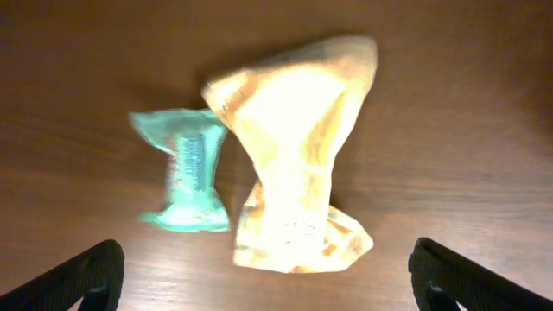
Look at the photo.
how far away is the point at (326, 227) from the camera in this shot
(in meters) 0.260 meters
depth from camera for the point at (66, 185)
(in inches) 12.4 inches
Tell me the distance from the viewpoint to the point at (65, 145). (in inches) 12.0 inches
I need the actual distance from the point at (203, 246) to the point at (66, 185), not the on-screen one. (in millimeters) 172 millimeters
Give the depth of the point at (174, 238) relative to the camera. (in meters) 0.310 meters
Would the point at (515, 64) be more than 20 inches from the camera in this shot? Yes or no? no
